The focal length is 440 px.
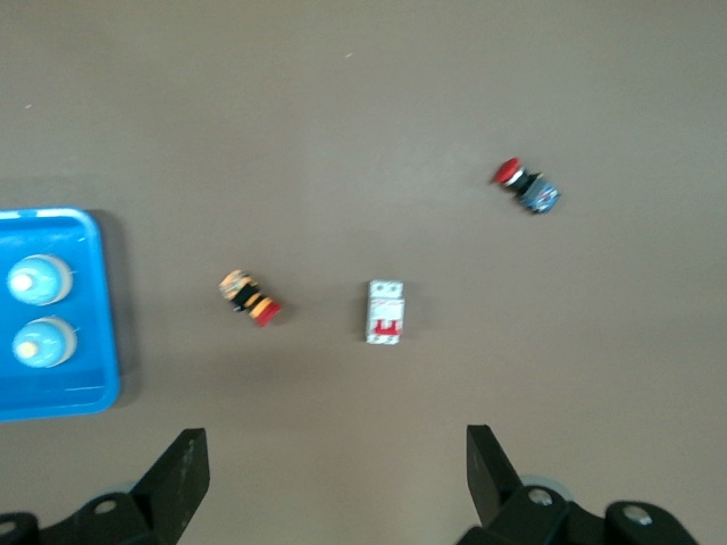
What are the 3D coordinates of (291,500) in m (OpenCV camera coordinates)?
(-0.105, 0.319, 0.616)

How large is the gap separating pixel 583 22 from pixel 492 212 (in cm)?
27.0

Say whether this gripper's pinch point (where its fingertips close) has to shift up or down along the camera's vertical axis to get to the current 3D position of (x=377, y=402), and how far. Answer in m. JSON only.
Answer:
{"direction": "down", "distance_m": 0.117}

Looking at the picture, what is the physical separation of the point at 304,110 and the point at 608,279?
0.466m

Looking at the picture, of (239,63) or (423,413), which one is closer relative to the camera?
(239,63)

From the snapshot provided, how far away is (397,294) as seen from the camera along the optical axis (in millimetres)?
545

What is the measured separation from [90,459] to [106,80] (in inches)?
19.79

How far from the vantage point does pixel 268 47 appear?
1.801ft

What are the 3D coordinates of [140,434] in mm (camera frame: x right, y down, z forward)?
(-309, 219, 596)

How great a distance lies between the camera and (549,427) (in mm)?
621

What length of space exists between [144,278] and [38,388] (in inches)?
8.24

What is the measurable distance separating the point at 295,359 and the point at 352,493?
0.692ft

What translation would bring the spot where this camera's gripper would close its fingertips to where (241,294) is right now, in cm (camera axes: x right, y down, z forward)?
(-14.5, -3.4, 38.7)

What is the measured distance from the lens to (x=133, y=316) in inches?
22.76

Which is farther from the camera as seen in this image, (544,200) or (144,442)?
(144,442)

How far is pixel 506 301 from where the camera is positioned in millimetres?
598

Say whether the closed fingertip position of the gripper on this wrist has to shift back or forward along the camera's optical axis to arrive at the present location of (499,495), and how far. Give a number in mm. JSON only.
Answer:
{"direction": "back", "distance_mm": 50}

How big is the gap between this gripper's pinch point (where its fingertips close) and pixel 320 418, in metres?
0.465

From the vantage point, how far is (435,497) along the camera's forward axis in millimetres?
625

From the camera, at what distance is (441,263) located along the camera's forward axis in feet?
1.931

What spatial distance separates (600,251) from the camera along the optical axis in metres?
0.596

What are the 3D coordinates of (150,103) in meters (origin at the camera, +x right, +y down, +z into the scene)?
(-0.272, -0.215, 0.550)

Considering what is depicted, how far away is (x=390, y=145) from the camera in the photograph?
22.39 inches

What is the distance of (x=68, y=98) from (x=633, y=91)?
2.379 ft
